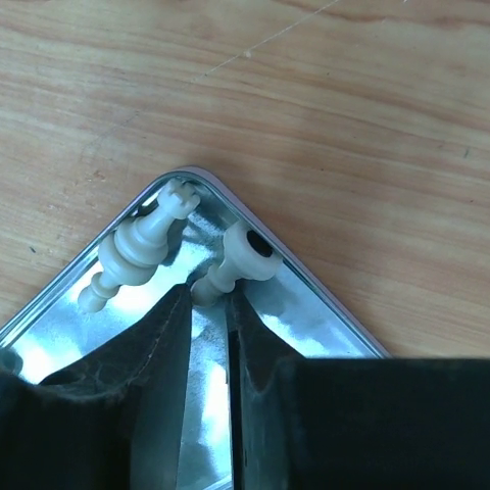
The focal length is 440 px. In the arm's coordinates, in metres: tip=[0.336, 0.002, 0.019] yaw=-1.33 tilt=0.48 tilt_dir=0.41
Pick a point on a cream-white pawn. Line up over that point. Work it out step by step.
Cream-white pawn: pixel (134, 249)
Where the gripper would land: (206, 295)
Offset right in the image ≈ -0.021 m
Offset up in the image ≈ 0.021 m
Image right, in the arm's axes = (cos(yaw), sin(yaw)) = (cos(-1.33), sin(-1.33)) = (0.238, -0.971)
Image up, in the arm's axes = (-sin(yaw), cos(yaw)) = (0.971, 0.238)
Move = offset right × image right + offset up × image up = -0.021 × (0.238, -0.971) + 0.021 × (0.971, 0.238) = (0.015, 0.025) m
Goal = tip + move = (0.336, 0.002) + (0.015, 0.025) = (0.351, 0.027) m
Distance to move = √(0.015² + 0.025²) = 0.029 m
Already lined up (within 0.02 m)? 0.029 ≥ 0.02, so no
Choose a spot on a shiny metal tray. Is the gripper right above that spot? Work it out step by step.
Shiny metal tray: pixel (52, 334)
Where the gripper would land: (206, 295)
Offset right in the image ≈ -0.062 m
Offset up in the image ≈ -0.024 m
Image right, in the arm's axes = (cos(yaw), sin(yaw)) = (cos(-1.33), sin(-1.33)) = (0.238, -0.971)
Image up, in the arm's axes = (-sin(yaw), cos(yaw)) = (0.971, 0.238)
Move = offset right × image right + offset up × image up = -0.062 × (0.238, -0.971) + (-0.024) × (0.971, 0.238) = (-0.038, 0.054) m
Goal = tip + move = (0.336, 0.002) + (-0.038, 0.054) = (0.298, 0.056) m
Distance to move = √((-0.038)² + 0.054²) = 0.066 m
Lined up (within 0.02 m)? 0.066 ≥ 0.02, so no
